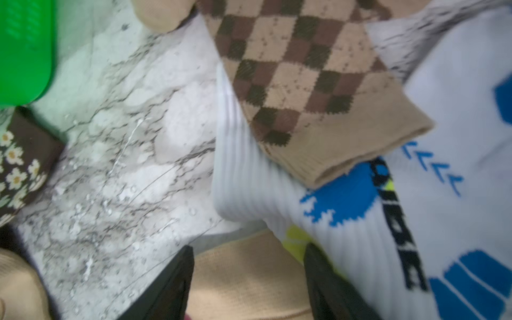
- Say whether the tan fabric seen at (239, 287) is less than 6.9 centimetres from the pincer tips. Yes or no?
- Yes.
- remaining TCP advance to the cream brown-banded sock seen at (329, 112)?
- ~35 millimetres.
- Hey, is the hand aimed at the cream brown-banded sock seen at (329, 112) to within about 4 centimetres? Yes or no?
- No.
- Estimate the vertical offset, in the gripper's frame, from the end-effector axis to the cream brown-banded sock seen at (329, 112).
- 64 millimetres up.
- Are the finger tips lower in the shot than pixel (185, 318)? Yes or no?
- No.
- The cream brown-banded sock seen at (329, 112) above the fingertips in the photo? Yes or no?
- Yes.
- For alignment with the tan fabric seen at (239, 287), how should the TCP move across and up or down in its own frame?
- 7 millimetres left; 34 millimetres down.
